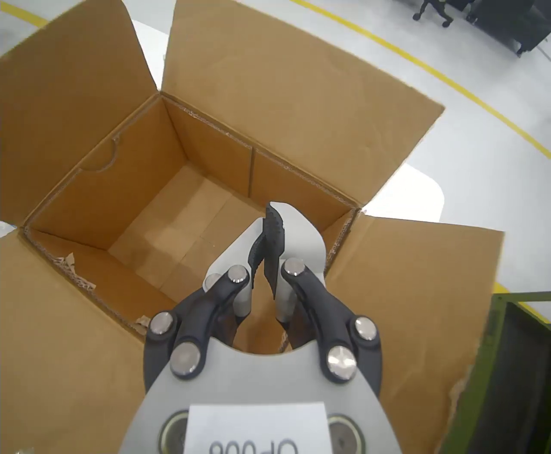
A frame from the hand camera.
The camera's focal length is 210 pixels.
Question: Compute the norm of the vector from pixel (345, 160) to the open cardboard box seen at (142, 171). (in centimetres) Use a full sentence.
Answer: Between pixel (345, 160) and the open cardboard box seen at (142, 171), the distance is 29.4 cm.

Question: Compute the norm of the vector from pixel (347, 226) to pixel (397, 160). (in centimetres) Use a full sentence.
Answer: Between pixel (347, 226) and pixel (397, 160), the distance is 8.7 cm.

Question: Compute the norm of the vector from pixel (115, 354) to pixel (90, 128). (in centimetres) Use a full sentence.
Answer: Between pixel (115, 354) and pixel (90, 128), the distance is 22.6 cm.

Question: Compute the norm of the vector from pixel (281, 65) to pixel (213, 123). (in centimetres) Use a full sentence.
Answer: Between pixel (281, 65) and pixel (213, 123), the distance is 10.7 cm.

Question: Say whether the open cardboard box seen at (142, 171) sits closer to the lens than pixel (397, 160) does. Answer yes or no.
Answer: no

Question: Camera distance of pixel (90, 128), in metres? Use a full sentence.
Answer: Relative to the camera, pixel (90, 128) sits at a depth of 0.215 m.

